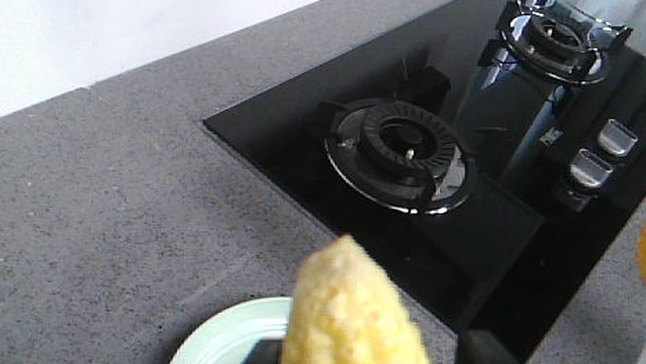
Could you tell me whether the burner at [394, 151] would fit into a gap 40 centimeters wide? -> Yes
